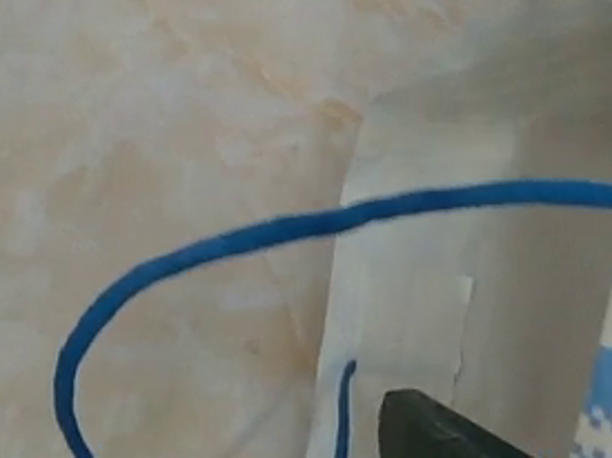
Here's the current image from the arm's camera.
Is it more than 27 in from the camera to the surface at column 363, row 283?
no
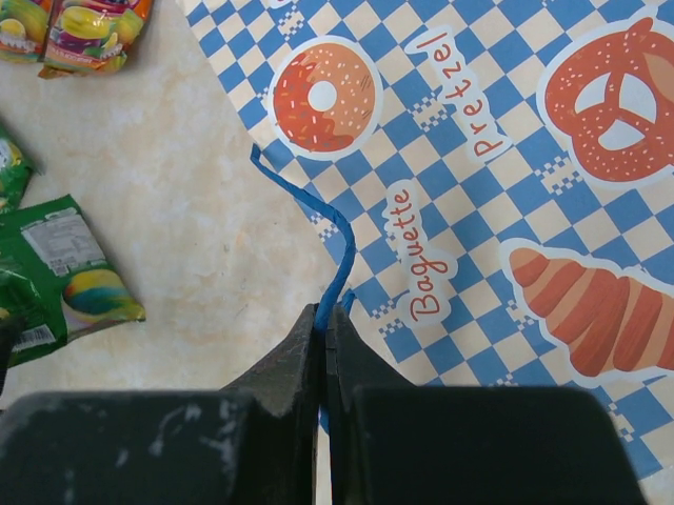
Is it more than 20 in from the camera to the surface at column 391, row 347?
no
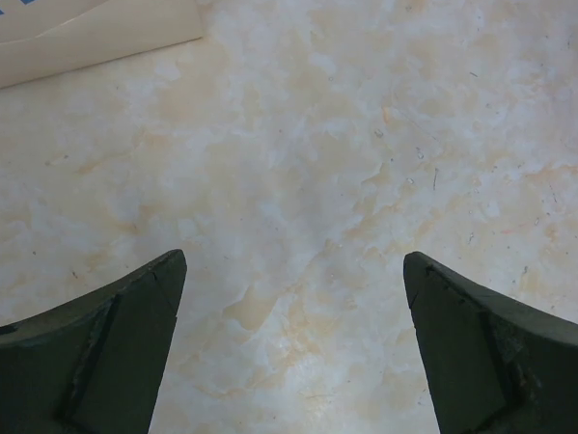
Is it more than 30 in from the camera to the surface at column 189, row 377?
no
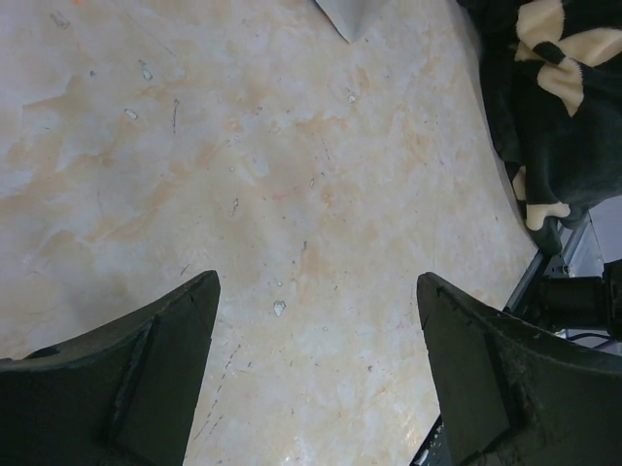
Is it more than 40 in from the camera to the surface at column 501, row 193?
no
